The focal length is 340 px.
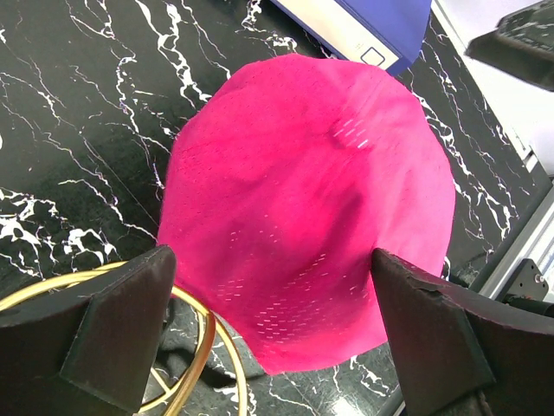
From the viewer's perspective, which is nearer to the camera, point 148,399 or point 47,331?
point 47,331

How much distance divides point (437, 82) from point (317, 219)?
459 millimetres

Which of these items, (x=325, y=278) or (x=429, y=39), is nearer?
(x=325, y=278)

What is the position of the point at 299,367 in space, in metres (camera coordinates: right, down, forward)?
(0.011, 0.083, 0.179)

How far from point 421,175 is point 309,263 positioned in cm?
6.6

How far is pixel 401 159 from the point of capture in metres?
0.149

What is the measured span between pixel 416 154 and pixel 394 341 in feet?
0.269

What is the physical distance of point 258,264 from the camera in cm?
16.0

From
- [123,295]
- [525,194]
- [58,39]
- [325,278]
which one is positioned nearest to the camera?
[123,295]

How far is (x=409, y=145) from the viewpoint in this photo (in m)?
0.151

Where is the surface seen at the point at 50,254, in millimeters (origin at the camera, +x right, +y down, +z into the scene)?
(-207, 39, 304)

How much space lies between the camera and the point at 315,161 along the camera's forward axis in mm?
151

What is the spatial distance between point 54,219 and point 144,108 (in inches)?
5.40

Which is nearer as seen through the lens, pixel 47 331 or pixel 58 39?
pixel 47 331

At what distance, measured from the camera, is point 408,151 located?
0.151 meters

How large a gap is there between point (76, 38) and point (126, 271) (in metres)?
0.322

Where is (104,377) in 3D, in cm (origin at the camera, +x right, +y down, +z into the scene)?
(-4.7, 4.5, 9.0)

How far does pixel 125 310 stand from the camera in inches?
4.03

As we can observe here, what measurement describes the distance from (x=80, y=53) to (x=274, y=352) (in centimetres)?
33.4

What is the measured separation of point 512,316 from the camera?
0.228 feet

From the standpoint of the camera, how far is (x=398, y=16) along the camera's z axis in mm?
390

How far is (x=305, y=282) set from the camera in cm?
15.7

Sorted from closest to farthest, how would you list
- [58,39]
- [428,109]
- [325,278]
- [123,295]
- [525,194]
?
1. [123,295]
2. [325,278]
3. [58,39]
4. [428,109]
5. [525,194]
